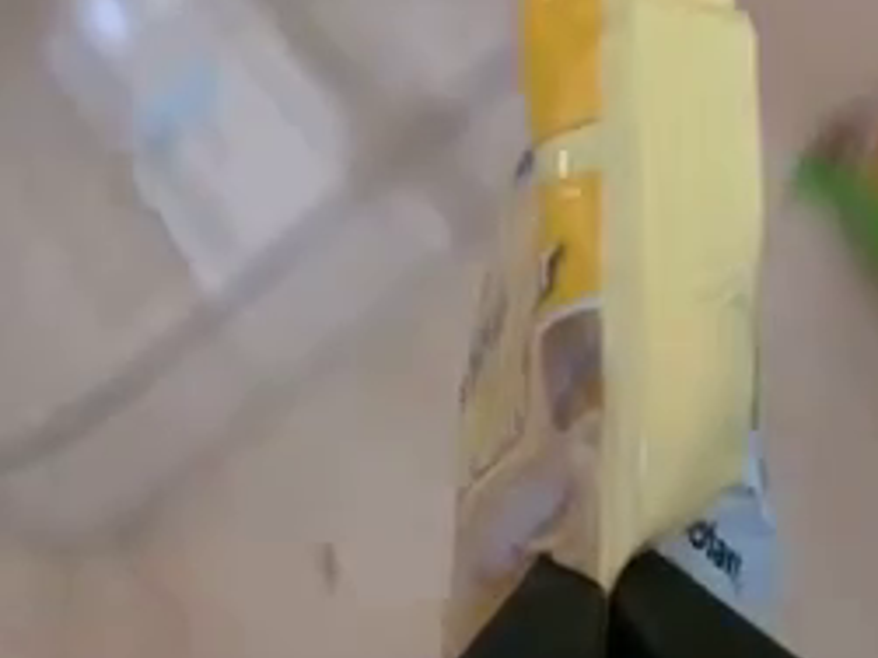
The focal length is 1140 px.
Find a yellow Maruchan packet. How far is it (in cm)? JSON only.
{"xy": [613, 460], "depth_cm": 10.3}
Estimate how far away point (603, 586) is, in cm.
9.5
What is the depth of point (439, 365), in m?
0.33
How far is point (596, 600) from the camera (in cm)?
9.1
